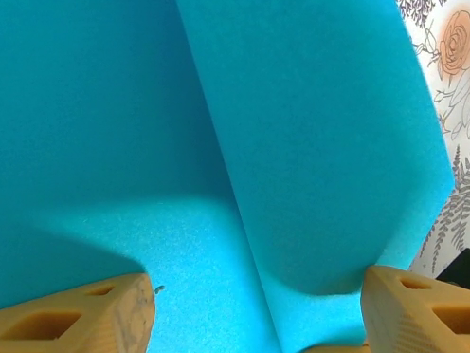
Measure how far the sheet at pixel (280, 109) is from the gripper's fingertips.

4.5 cm.

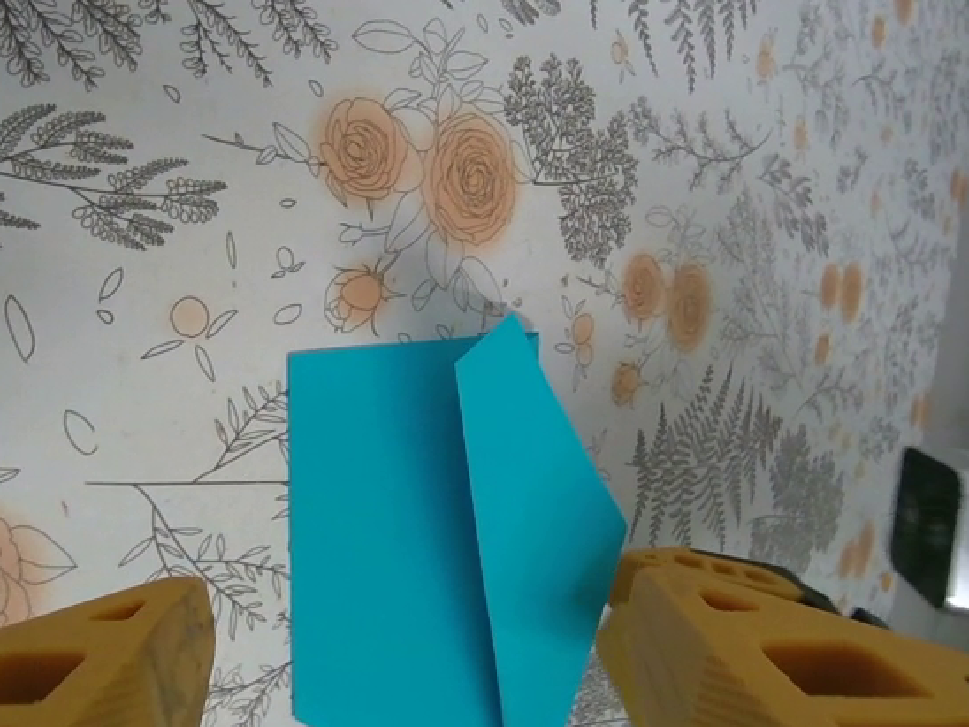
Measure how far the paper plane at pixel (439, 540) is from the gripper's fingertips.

12.6 cm.

